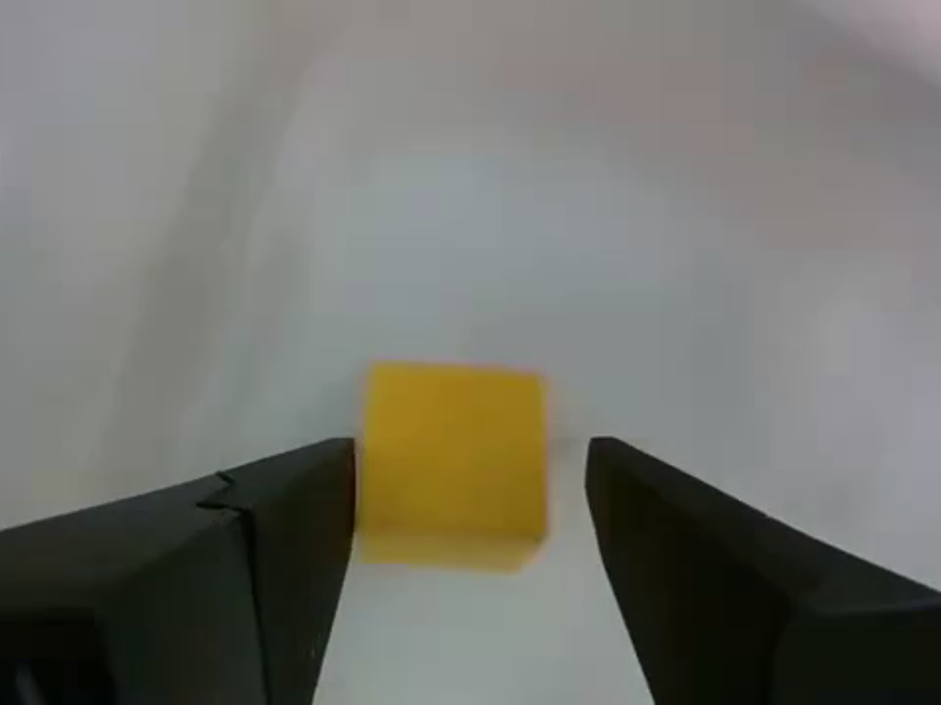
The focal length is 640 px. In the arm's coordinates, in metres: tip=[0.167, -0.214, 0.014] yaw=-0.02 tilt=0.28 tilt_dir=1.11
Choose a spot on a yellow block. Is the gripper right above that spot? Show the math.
Yellow block: pixel (452, 464)
Spot straight below the gripper: (473, 468)
Gap right in the picture ~ -0.003 m
Gap up in the picture ~ 0.000 m
Picture right, in the arm's axes = (cos(yaw), sin(yaw)) = (cos(-0.02), sin(-0.02)) = (1.000, -0.020)
Picture up, in the arm's axes = (-sin(yaw), cos(yaw)) = (0.020, 1.000)
Move = gap right * picture right + gap up * picture up = -0.003 * (1.000, -0.020) + 0.000 * (0.020, 1.000) = (-0.003, 0.000) m
Target = tip + move = (0.167, -0.214) + (-0.003, 0.000) = (0.164, -0.214) m
Length of the move = sqrt((-0.003)**2 + 0.000**2) = 0.003 m
Lined up (within 0.02 m)? 0.003 < 0.02, so yes
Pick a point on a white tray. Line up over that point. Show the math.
White tray: pixel (723, 234)
Spot straight below the gripper: (473, 468)
Gap right in the picture ~ 0.064 m
Gap up in the picture ~ 0.043 m
Picture right, in the arm's axes = (cos(yaw), sin(yaw)) = (cos(-0.02), sin(-0.02)) = (1.000, -0.020)
Picture up, in the arm's axes = (-sin(yaw), cos(yaw)) = (0.020, 1.000)
Move = gap right * picture right + gap up * picture up = 0.064 * (1.000, -0.020) + 0.043 * (0.020, 1.000) = (0.065, 0.042) m
Target = tip + move = (0.167, -0.214) + (0.065, 0.042) = (0.232, -0.172) m
Length of the move = sqrt(0.065**2 + 0.042**2) = 0.077 m
Lined up before the move (within 0.02 m)? 0.077 >= 0.02, so no
